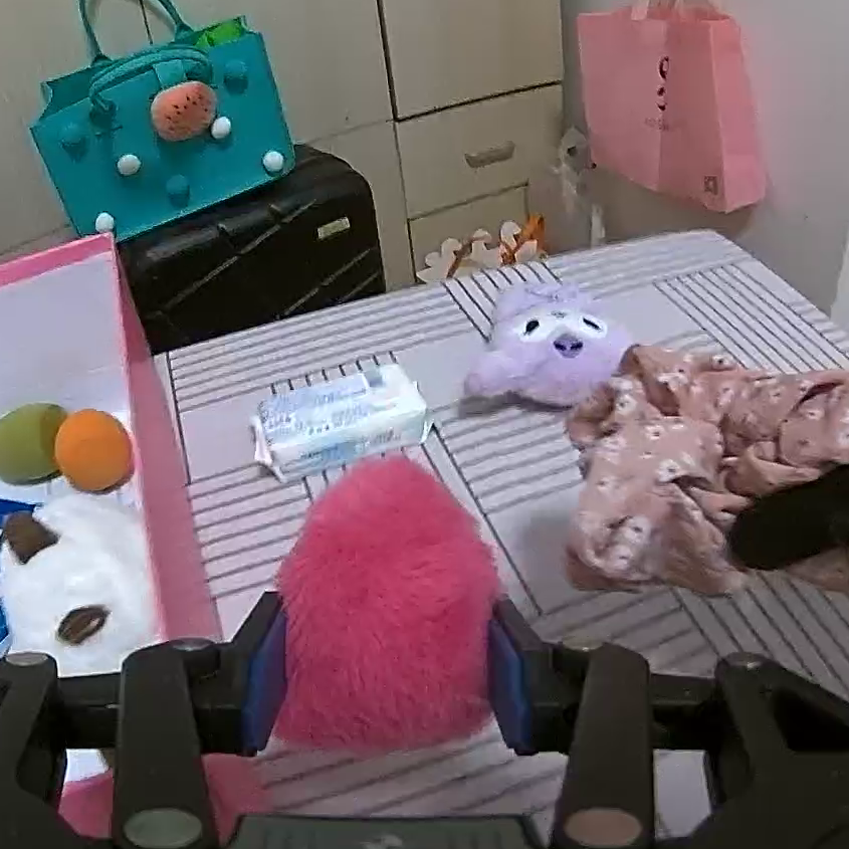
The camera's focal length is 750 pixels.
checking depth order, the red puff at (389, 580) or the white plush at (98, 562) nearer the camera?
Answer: the red puff
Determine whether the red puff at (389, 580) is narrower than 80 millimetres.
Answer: yes
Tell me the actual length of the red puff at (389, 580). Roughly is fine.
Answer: 59 millimetres
